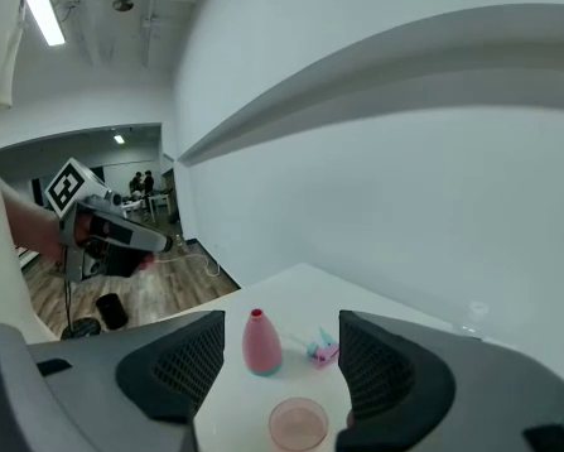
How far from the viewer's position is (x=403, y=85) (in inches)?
16.34

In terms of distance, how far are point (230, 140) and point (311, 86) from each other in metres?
0.92

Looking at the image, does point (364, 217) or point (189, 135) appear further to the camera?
point (189, 135)

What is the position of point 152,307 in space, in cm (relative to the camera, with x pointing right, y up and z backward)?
(-129.8, -82.8, -162.2)

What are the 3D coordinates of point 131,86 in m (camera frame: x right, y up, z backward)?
(-2.416, 2.243, -2.156)

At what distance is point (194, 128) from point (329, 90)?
1.45m

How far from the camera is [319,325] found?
0.49 meters

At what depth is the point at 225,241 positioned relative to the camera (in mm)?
1912

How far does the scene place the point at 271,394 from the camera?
308 mm

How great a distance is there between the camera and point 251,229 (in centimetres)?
133.9

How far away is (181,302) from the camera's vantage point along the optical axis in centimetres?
173.4

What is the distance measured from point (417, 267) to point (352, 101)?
567 mm

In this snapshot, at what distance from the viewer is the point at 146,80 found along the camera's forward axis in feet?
7.46

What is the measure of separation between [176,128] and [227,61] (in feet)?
7.25

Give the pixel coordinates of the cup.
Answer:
[299, 423]

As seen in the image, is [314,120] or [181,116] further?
[181,116]

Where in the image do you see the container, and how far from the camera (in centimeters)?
[263, 345], 33.5 centimeters

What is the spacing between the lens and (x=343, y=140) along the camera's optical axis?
620 millimetres

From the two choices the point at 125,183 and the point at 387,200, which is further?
the point at 125,183
